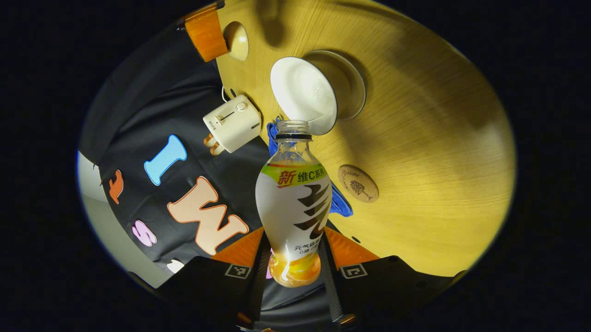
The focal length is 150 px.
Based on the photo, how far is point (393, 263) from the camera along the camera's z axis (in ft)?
0.189

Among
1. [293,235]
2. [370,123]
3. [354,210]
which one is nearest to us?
[293,235]

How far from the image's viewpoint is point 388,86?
0.095m

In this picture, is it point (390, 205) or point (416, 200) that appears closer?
point (416, 200)

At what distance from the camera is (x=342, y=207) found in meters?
0.364

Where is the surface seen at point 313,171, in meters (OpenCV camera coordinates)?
(0.012, 0.002, 0.096)

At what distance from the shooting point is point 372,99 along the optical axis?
0.122 metres

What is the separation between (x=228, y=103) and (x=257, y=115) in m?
0.110

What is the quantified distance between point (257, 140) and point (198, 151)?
12.44 inches

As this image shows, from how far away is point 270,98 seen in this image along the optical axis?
1.009 ft

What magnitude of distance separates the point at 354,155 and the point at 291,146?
146 millimetres

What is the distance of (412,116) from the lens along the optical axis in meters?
0.097

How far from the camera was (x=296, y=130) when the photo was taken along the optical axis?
0.332ft

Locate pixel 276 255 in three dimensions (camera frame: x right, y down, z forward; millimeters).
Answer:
(-16, 88, 109)

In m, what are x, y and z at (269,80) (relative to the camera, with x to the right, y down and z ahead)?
(-0.054, -0.207, 0.252)

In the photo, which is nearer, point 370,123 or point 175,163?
point 370,123

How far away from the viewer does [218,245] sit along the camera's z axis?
0.558m

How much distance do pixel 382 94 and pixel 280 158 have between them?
12.0cm

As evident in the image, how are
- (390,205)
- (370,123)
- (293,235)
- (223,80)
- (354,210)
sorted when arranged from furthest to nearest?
(223,80), (354,210), (390,205), (370,123), (293,235)

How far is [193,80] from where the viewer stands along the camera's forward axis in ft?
1.811

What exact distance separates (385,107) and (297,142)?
103 mm

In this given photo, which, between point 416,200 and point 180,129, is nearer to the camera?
point 416,200

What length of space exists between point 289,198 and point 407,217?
0.230 meters
